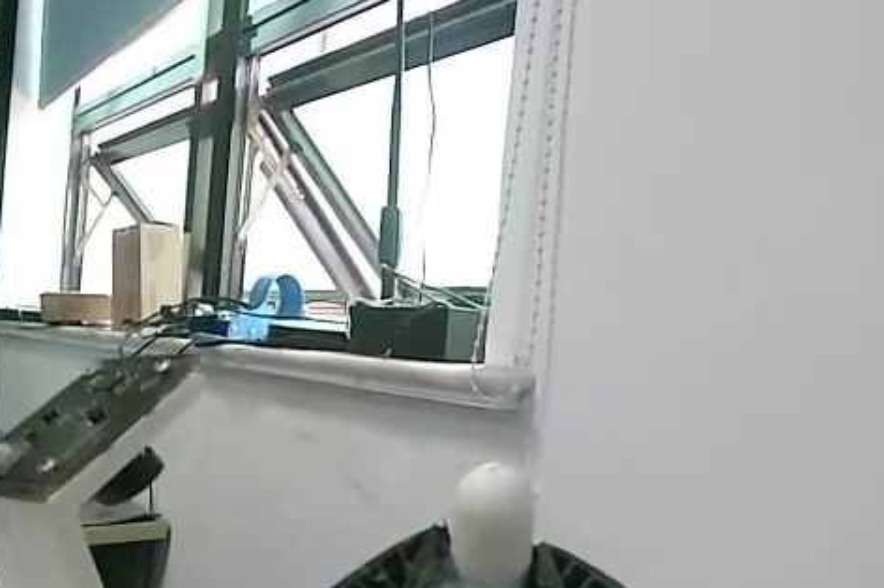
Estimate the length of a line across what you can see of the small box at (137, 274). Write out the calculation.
Real size ≈ 12.3 cm
Edge pixels: (113, 274), (182, 274)
Size in the image = 182 − 113 = 69 px
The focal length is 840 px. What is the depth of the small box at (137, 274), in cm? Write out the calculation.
Distance from the camera = focal length × real size ÷ size in the image = 840 × 12.3 ÷ 69 = 149.7 cm
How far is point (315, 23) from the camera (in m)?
1.33
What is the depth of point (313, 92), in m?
1.38
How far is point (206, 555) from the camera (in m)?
1.10
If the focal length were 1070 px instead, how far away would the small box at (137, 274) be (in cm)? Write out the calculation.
Distance from the camera = focal length × real size ÷ size in the image = 1070 × 12.3 ÷ 69 = 190.7 cm
